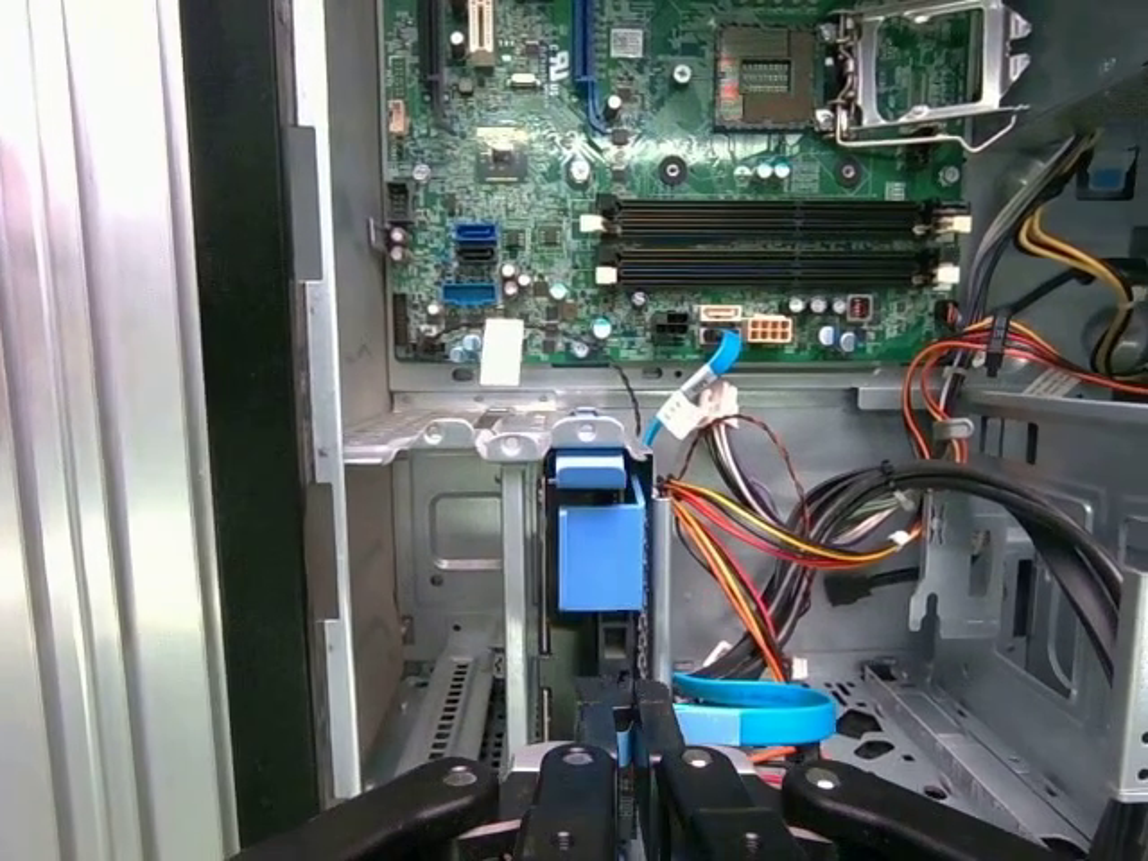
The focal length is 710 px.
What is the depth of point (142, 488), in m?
0.327
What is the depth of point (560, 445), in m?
0.169
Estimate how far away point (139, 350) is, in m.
0.319
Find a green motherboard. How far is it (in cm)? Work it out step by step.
Location: (616, 178)
Edge pixels: (386, 182), (960, 182)
Span in pixels = 960 - 386 = 574 px
Actual span ≈ 24.2 cm
Depth = focal length · actual span / span in pixels = 710 · 24.2 / 574 = 29.9 cm
